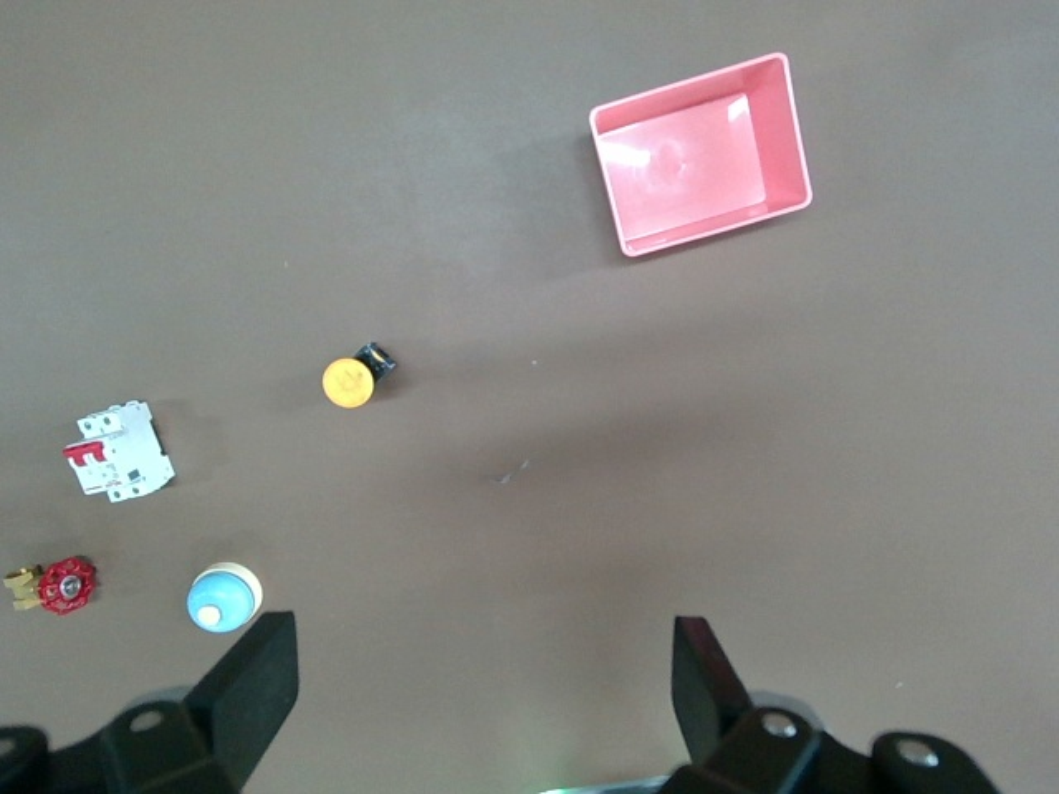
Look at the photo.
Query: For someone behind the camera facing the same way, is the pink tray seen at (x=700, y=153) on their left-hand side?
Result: no
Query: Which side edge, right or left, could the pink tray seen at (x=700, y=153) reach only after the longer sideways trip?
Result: left
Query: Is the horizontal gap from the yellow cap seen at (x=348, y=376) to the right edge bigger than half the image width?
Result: yes
